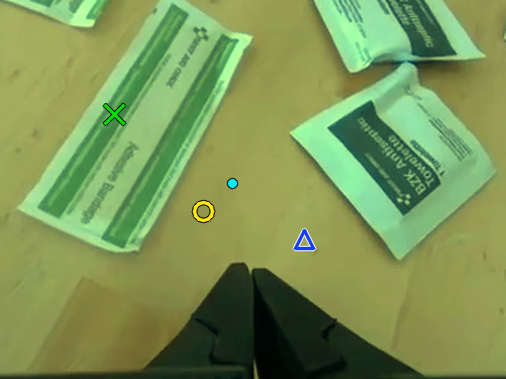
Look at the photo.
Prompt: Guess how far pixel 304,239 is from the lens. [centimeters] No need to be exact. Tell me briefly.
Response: Judging by eye, pixel 304,239 is 13 cm from the camera.

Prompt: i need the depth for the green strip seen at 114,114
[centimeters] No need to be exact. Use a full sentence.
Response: In camera coordinates, the green strip seen at 114,114 has a depth of 13 cm.

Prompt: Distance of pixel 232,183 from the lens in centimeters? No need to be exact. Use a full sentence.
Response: The estimated depth of pixel 232,183 from the camera is 13 cm.

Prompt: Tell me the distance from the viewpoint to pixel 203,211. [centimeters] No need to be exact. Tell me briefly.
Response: In camera coordinates, pixel 203,211 has a depth of 13 cm.

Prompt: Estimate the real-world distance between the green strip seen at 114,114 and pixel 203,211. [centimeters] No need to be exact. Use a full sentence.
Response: A string stretched from the green strip seen at 114,114 to pixel 203,211 would measure 4 cm.

